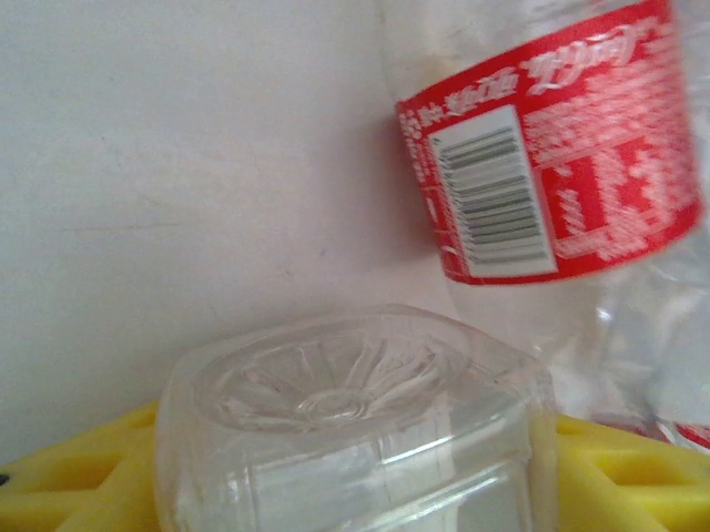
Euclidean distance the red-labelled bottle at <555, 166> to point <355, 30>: 72mm
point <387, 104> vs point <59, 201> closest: point <59, 201>
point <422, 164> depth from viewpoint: 97mm
